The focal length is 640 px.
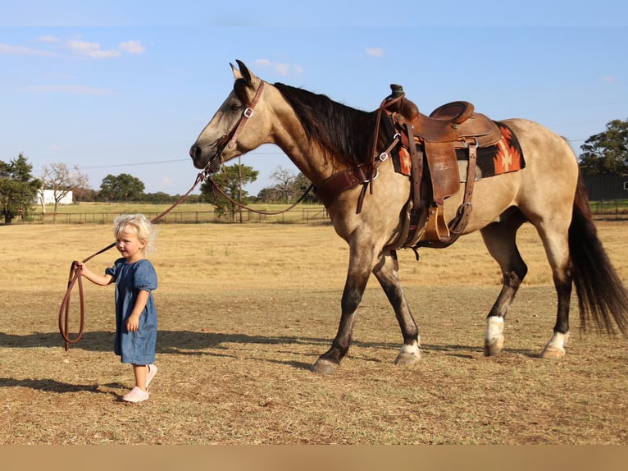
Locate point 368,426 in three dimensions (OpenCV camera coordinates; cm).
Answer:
(35, 123, 412)

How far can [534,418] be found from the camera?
4.32 meters

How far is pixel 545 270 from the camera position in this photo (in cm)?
2170

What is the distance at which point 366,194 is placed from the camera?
5793 mm

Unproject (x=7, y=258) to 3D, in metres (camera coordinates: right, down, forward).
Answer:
(-12.99, 0.99, 27.09)

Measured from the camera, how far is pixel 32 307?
11648 mm

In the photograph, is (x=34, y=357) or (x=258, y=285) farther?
(x=258, y=285)

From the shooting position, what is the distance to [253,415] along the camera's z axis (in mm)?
4379

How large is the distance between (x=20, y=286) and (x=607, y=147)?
60.4m

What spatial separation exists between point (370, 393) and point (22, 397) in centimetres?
270

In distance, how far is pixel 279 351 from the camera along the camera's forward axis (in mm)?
6945

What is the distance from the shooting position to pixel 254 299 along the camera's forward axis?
42.5 feet

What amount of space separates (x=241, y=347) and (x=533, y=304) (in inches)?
234

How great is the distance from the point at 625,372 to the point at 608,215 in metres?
45.6

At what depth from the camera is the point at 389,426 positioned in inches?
162

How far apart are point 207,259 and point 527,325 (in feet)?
67.3

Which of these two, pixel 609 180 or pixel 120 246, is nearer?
pixel 120 246

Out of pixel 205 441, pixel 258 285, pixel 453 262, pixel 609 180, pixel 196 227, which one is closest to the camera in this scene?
pixel 205 441

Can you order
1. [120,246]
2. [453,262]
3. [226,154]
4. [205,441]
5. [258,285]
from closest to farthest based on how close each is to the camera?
[205,441] → [120,246] → [226,154] → [258,285] → [453,262]

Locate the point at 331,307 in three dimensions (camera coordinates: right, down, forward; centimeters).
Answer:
(31, 128, 1136)

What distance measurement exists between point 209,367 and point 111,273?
1556 mm

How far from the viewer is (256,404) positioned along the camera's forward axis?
4668 mm

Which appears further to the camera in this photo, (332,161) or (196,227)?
(196,227)
